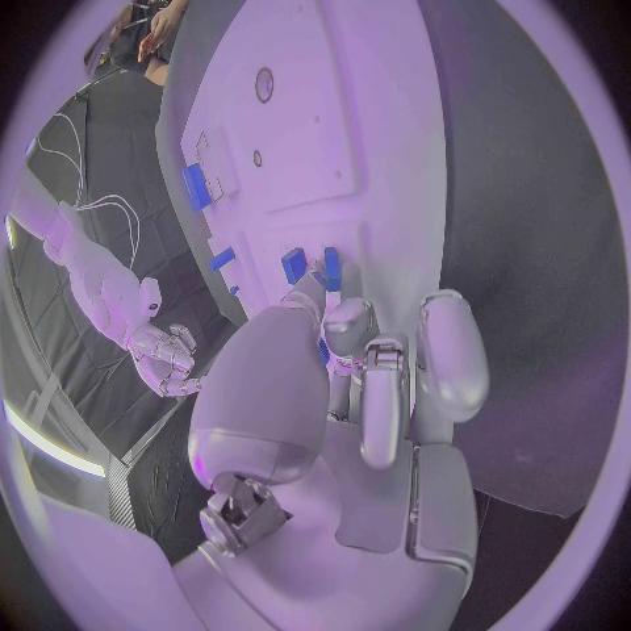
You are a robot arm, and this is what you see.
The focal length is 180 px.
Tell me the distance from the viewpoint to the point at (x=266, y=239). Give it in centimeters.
19.2 centimeters, roughly.
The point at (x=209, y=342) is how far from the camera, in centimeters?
I'd say 110.6 centimeters.
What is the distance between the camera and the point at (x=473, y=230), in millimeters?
78 millimeters.
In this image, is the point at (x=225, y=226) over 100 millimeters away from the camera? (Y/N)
Y
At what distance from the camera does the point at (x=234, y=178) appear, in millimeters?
Close to 172 millimeters.
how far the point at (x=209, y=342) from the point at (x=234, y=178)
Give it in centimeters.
The distance is about 117.7 centimeters.
